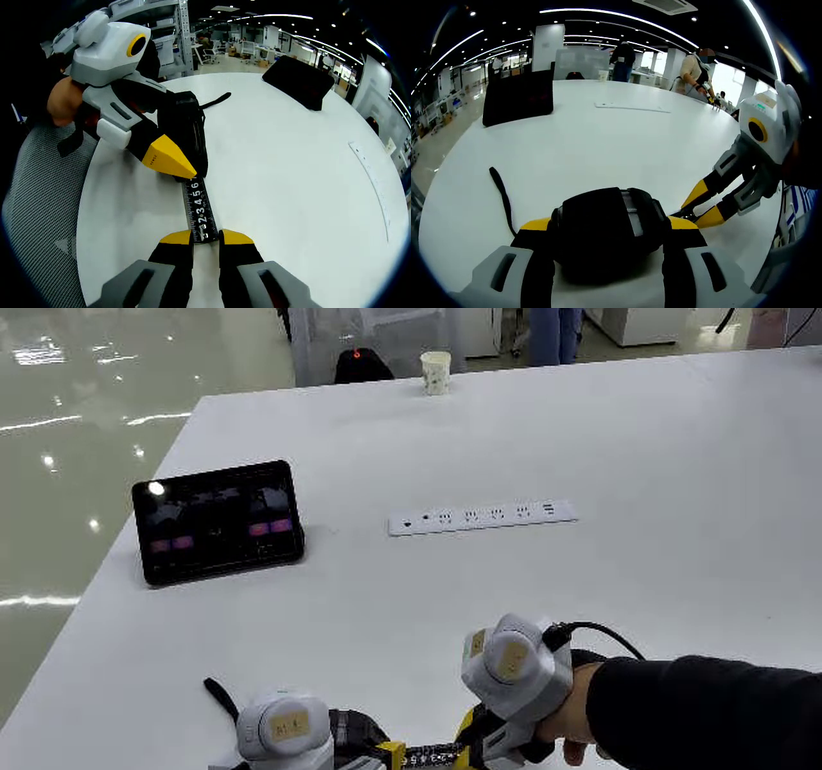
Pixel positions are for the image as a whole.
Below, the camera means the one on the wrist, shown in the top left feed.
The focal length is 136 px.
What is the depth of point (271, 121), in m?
0.234
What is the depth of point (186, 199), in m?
0.140
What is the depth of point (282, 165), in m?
0.168
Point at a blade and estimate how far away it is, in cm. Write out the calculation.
Position in the image: (199, 204)
Endpoints: (186, 214), (211, 208)
Apparent size = √((211 - 186)² + (214 - 208)²) = 26 px
Physical size ≈ 2.3 cm
Distance from the camera = focal length · physical size / apparent size = 136 · 2.3 / 26 = 12.0 cm
